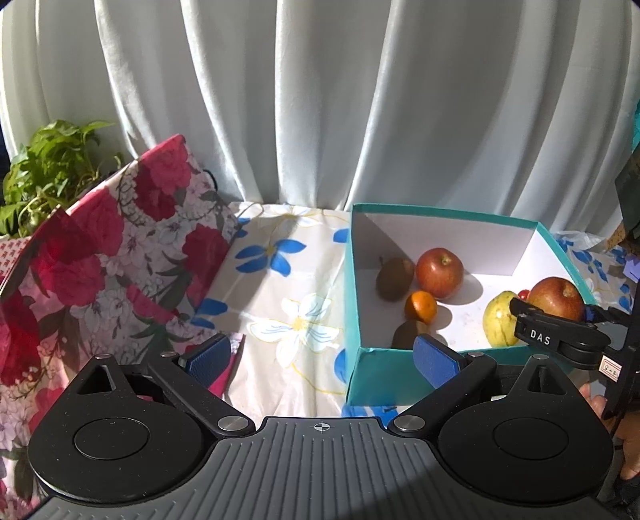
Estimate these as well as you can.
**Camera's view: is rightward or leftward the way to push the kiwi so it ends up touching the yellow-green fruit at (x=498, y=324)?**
rightward

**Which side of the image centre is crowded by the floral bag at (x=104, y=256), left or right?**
left

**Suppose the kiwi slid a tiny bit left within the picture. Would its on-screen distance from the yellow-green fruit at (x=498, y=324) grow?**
yes

